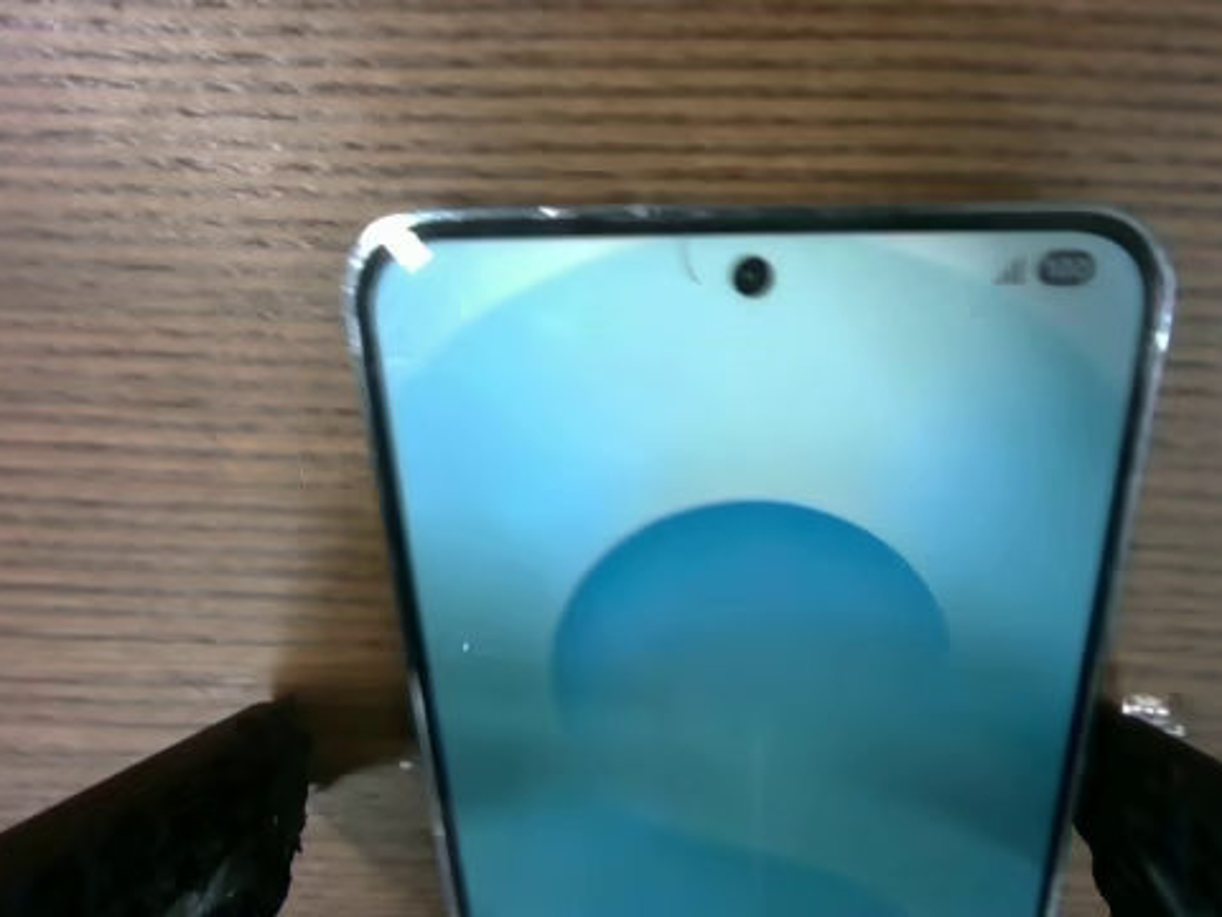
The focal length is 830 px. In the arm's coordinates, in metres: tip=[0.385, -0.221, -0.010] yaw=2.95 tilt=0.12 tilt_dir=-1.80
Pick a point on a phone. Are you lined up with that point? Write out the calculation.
Phone: pixel (759, 429)
Where the gripper would land: (698, 753)
Error right in the image ≈ 0.005 m
Error up in the image ≈ 0.042 m
Image right, in the arm's axes = (cos(yaw), sin(yaw)) = (cos(2.95), sin(2.95)) = (-0.982, 0.190)
Image up, in the arm's axes = (-sin(yaw), cos(yaw)) = (-0.190, -0.982)
Move = error right × image right + error up × image up = 0.005 × (-0.982, 0.190) + 0.042 × (-0.190, -0.982) = (-0.013, -0.040) m
New position = tip + move = (0.385, -0.221) + (-0.013, -0.040) = (0.372, -0.261) m
Length of the move = √((-0.013)² + (-0.040)²) = 0.042 m
Lined up (within 0.02 m)? 0.042 ≥ 0.02, so no
